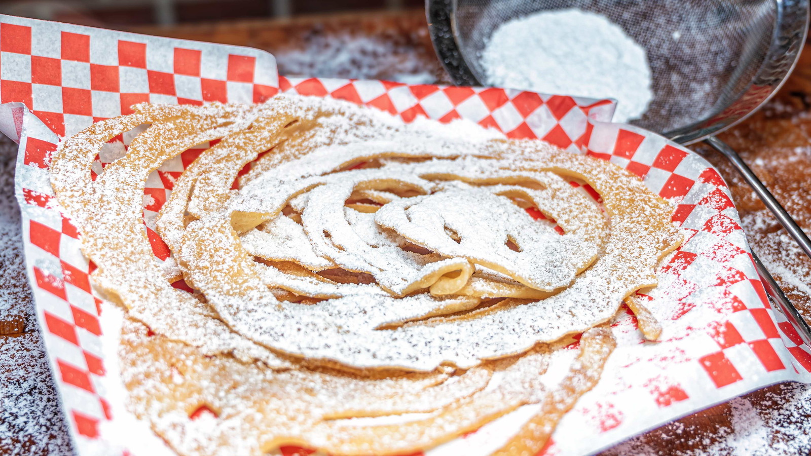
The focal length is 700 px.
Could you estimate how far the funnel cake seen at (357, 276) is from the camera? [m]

0.241 m.

